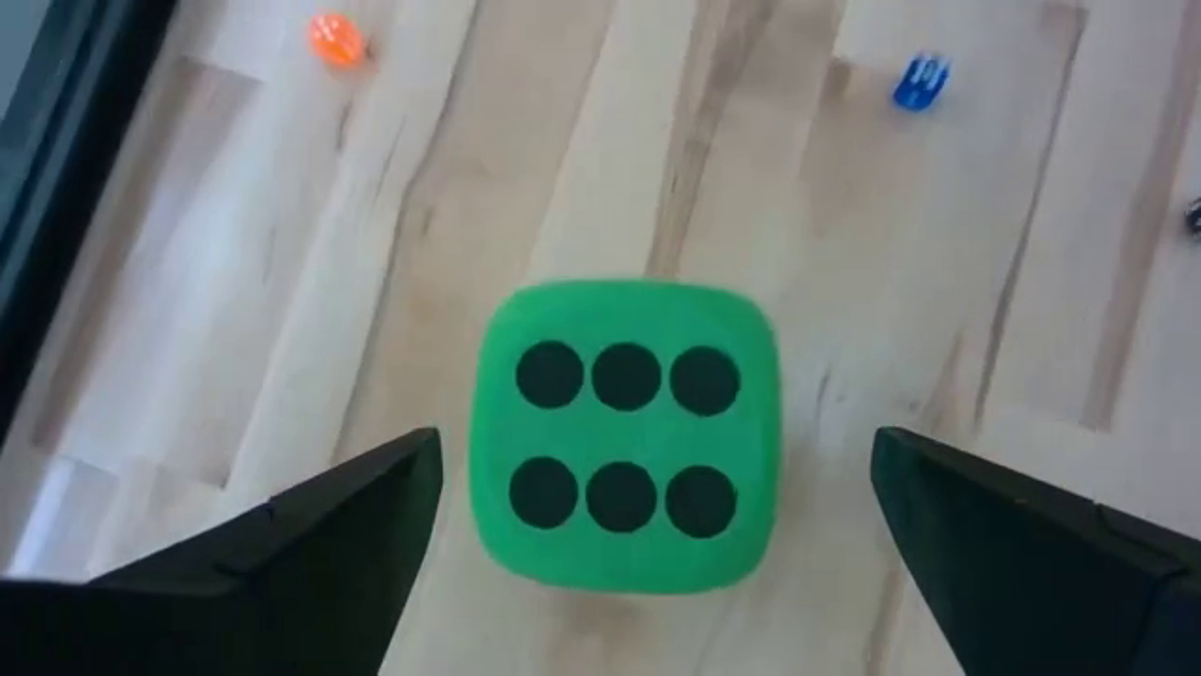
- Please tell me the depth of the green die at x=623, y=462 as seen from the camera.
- 14.7 centimetres from the camera.
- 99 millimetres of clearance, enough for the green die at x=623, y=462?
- Yes
